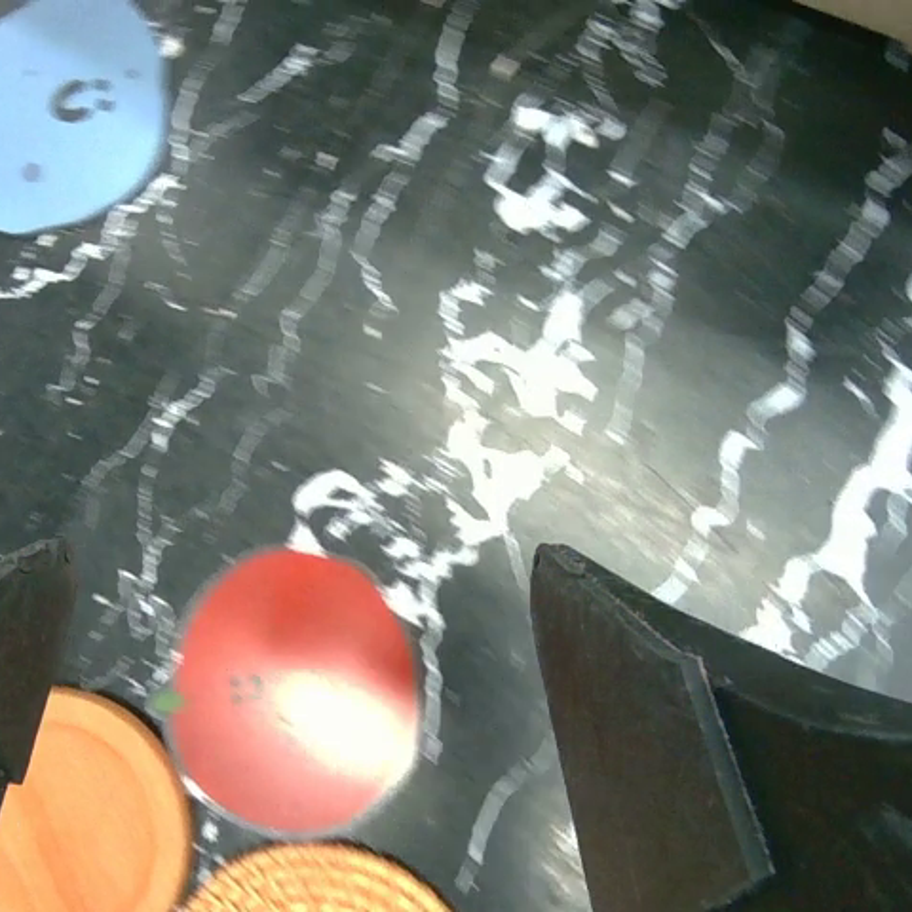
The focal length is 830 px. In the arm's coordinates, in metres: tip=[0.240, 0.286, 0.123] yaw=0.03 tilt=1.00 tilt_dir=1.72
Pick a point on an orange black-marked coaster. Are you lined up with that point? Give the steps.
Orange black-marked coaster: pixel (299, 874)
Going straight down, the gripper lands at: (372, 561)
Offset right in the image ≈ -0.023 m
Offset up in the image ≈ -0.093 m
Image right, in the arm's axes = (cos(yaw), sin(yaw)) = (cos(0.03), sin(0.03)) = (1.000, 0.030)
Image up, in the arm's axes = (-sin(yaw), cos(yaw)) = (-0.030, 1.000)
Move = offset right × image right + offset up × image up = -0.023 × (1.000, 0.030) + (-0.093) × (-0.030, 1.000) = (-0.020, -0.094) m
Goal = tip + move = (0.240, 0.286) + (-0.020, -0.094) = (0.220, 0.192) m
Length of the move = √((-0.020)² + (-0.094)²) = 0.096 m
Lined up (within 0.02 m)? 0.096 ≥ 0.02, so no
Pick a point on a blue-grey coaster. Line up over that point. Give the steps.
Blue-grey coaster: pixel (54, 105)
Going straight down, the gripper lands at: (372, 561)
Offset right in the image ≈ -0.107 m
Offset up in the image ≈ 0.156 m
Image right, in the arm's axes = (cos(yaw), sin(yaw)) = (cos(0.03), sin(0.03)) = (1.000, 0.030)
Image up, in the arm's axes = (-sin(yaw), cos(yaw)) = (-0.030, 1.000)
Move = offset right × image right + offset up × image up = -0.107 × (1.000, 0.030) + 0.156 × (-0.030, 1.000) = (-0.112, 0.153) m
Goal = tip + move = (0.240, 0.286) + (-0.112, 0.153) = (0.128, 0.439) m
Length of the move = √((-0.112)² + 0.153²) = 0.190 m
Already lined up (within 0.02 m)? 0.190 ≥ 0.02, so no
